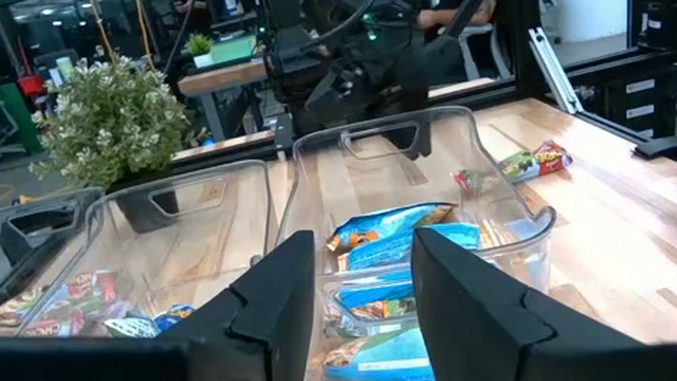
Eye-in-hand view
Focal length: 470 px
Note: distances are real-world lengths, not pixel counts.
What is the direct line distance between the point at <108, 286> and the point at <575, 248>?

About 16 inches, straight-line.

Which of the point at <58, 281> or the point at <459, 219> is the shorter distance from the camera?

The closer one is the point at <58, 281>.

What's the distance from my viewpoint to the point at <575, 248>?

15 inches.

Straight-line distance, the point at <319, 76> to the point at <660, 148>?

About 17 inches apart.

Which one's further back, the point at <660, 148> or the point at <319, 76>?

The point at <319, 76> is the more distant one.

For this image, is the camera closer to the point at <108, 286> or not, when compared with the point at <499, 304>?

nope

Distance, the point at <499, 304> to the point at <58, 281>?

Around 15 inches.

